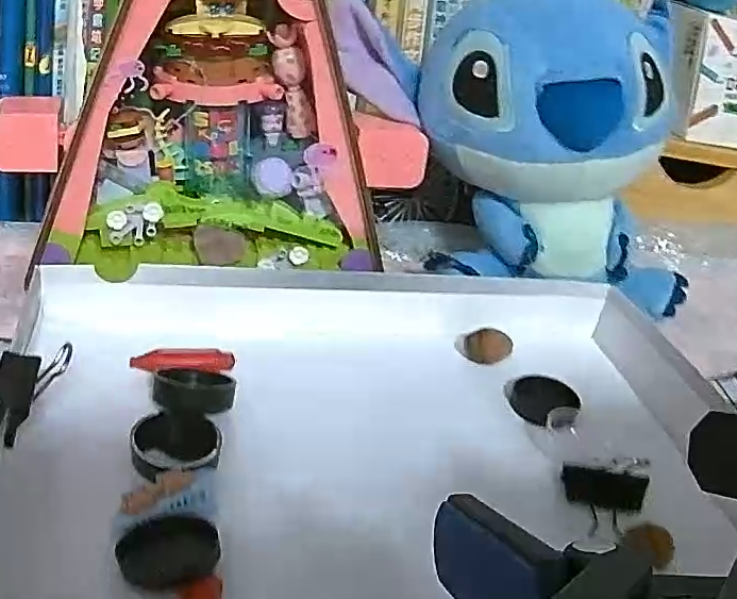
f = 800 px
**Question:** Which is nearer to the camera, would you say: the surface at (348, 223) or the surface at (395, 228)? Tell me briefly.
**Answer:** The surface at (348, 223) is in front.

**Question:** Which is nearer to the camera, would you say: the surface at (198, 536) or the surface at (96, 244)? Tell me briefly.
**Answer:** The surface at (198, 536) is in front.

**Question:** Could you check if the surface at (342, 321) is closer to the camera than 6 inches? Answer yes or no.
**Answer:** No.

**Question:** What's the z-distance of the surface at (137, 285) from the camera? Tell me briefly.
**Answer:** Approximately 13.9 inches.

